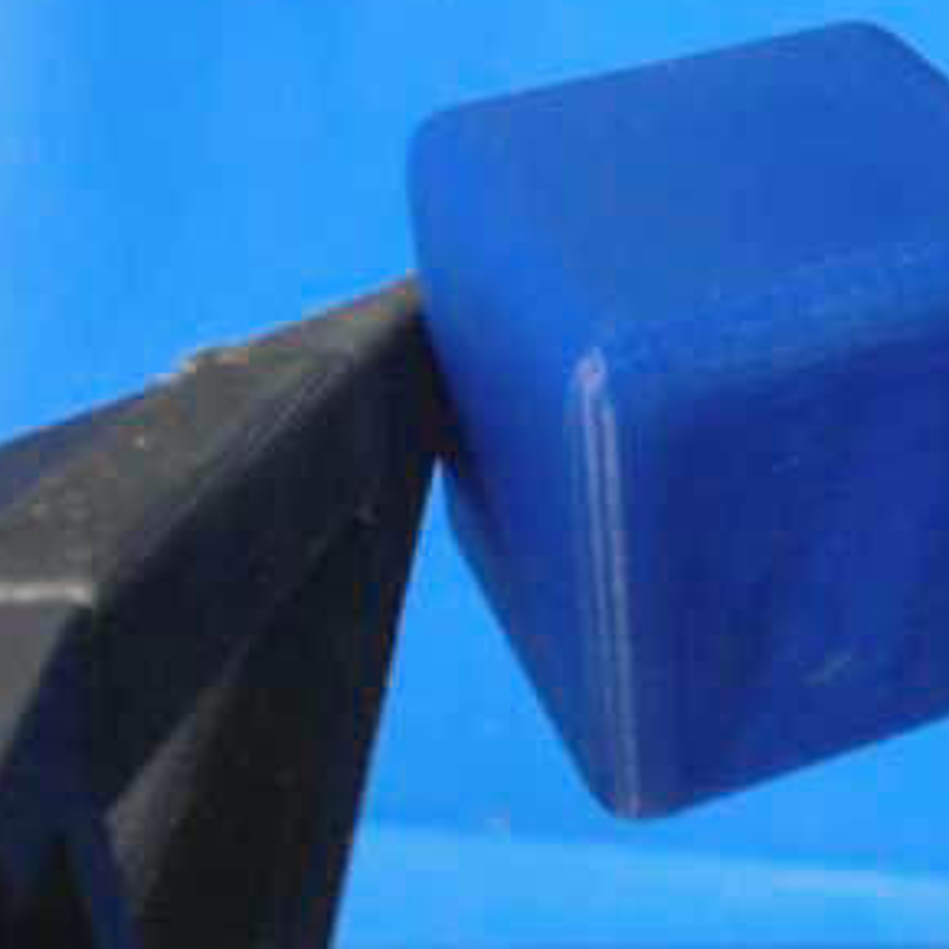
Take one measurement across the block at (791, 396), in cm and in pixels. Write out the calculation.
Physical span: about 5.3 cm
Edges: (716, 49), (867, 743)
Apparent span = sqrt((867 - 716)^2 + (743 - 49)^2) = 710 px
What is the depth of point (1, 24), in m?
0.355
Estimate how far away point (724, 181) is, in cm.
14.2
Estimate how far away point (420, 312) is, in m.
0.148
